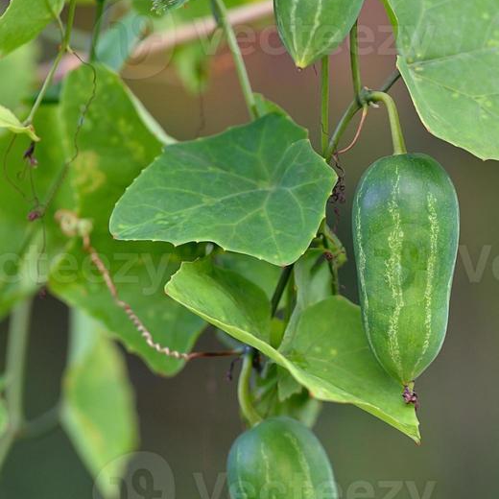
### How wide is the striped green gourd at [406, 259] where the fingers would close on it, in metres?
0.020

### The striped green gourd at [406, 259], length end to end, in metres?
0.047

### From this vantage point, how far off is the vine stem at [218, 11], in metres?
0.386

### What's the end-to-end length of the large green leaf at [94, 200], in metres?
0.076

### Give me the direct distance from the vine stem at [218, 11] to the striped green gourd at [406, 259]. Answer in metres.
0.099

